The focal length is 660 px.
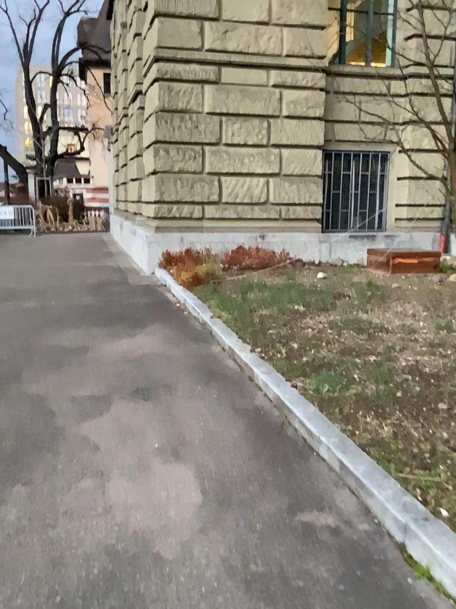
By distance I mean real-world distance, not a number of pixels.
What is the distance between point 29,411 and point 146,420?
31.2 inches

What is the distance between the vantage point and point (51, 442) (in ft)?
12.5

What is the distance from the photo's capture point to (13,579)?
2.49m

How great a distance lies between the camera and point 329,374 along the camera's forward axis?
469cm

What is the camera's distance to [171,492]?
10.4ft

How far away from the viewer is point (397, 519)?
271cm

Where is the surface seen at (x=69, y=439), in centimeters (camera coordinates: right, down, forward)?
(-92, 79, 385)

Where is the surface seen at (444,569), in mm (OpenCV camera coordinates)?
(786, 963, 2359)

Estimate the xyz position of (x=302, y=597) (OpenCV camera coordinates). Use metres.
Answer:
(0.27, 1.06, 2.35)

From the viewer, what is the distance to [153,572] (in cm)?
251

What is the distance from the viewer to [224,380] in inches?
195

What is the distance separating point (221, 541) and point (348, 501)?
69cm

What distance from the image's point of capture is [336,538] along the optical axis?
2.74 metres

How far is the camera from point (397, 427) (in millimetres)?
3737
